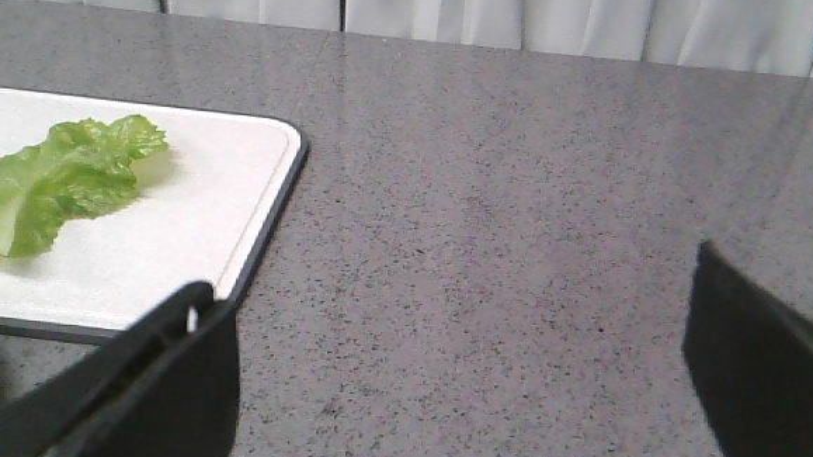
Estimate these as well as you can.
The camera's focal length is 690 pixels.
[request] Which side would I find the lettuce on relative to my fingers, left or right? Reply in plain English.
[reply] Going by the photo, left.
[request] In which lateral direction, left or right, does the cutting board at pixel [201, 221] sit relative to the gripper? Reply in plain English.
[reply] From what I can see, left.
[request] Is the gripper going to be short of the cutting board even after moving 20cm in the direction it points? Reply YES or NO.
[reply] YES
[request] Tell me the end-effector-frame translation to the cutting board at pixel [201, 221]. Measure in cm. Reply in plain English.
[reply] You'd move 16.7cm to the left, 14.4cm down and 31.2cm forward.
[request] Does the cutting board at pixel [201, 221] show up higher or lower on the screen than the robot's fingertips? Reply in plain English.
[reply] The cutting board at pixel [201, 221] is higher in the image.
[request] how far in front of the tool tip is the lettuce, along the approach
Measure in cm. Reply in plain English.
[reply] 32.7cm along the approach axis.
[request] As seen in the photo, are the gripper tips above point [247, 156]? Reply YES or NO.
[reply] NO.
